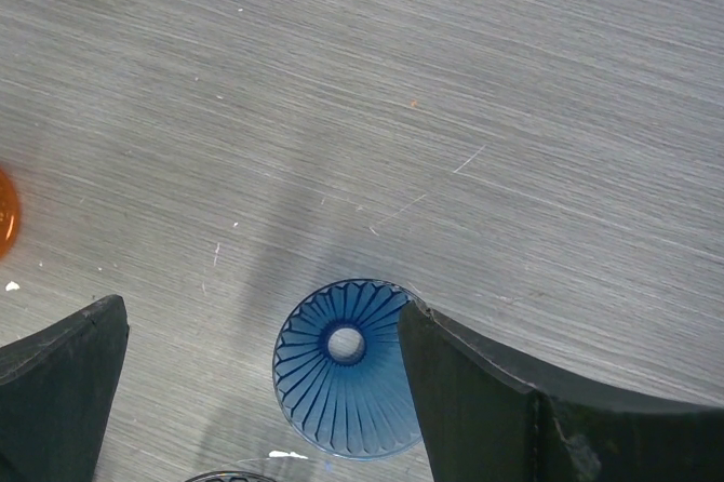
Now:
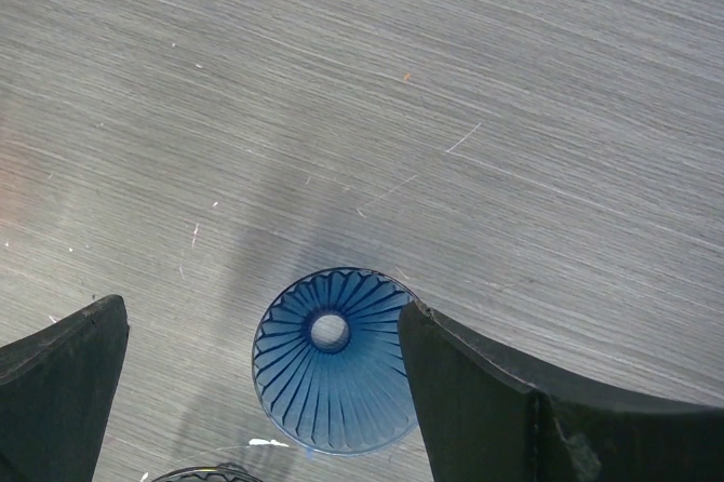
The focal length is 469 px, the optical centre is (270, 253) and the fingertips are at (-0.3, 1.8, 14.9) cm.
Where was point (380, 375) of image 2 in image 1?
[398, 387]
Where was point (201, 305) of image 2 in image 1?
[222, 320]
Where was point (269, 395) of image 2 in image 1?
[289, 401]
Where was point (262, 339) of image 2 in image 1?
[281, 348]
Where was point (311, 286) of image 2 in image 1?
[328, 297]
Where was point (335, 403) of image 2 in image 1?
[352, 412]
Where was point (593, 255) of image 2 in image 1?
[600, 268]
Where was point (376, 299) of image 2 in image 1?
[390, 310]
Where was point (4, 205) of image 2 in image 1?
[39, 228]
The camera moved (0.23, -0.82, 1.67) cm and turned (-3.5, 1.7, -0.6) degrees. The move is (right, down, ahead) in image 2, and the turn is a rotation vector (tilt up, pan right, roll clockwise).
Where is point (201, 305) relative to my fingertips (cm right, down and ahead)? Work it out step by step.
Same point in image 1: (222, 320)
Lens distortion: small
Corrected for the turn = (222, 320) rotated by (3.5, -1.7, 0.6) degrees = (208, 291)
Disparity in y = 291 - 305 = -14 px
Pixels from centre = 291 - 253 = 38 px
Depth = (focal length * move down - pixels from centre * move ahead) / disparity = (469 * (-0.82) - 38 * 1.67) / (-14) = (-384.58 - 63.46) / (-14) = -448.04 / (-14) = 32.0 cm
Right of the camera = (x - centre x) * depth / focal length = (201 - 270) * 32.0 / 469 = -4.7 cm
Down from the camera = (y - centre y) * depth / focal length = (305 - 253) * 32.0 / 469 = 3.5 cm
Offset = (right, down, depth) - fingertips = (-4.7, 3.5, 32.0) - (-0.3, 1.8, 14.9) = (-4.4, 1.7, 17.1) cm
Between the fingers? no
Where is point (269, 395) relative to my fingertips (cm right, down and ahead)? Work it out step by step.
Same point in image 1: (289, 401)
Lens distortion: small
Corrected for the turn = (289, 401) rotated by (3.5, -1.7, 0.6) degrees = (273, 370)
Disparity in y = 370 - 395 = -25 px
Pixels from centre = 370 - 253 = 117 px
Depth = (focal length * move down - pixels from centre * move ahead) / disparity = (469 * (-0.82) - 117 * 1.67) / (-25) = (-384.58 - 195.39) / (-25) = -579.97 / (-25) = 23.2 cm
Right of the camera = (x - centre x) * depth / focal length = (269 - 270) * 23.2 / 469 = 0.0 cm
Down from the camera = (y - centre y) * depth / focal length = (395 - 253) * 23.2 / 469 = 7.0 cm
Offset = (right, down, depth) - fingertips = (0.0, 7.0, 23.2) - (-0.3, 1.8, 14.9) = (0.3, 5.2, 8.3) cm
Between the fingers? no
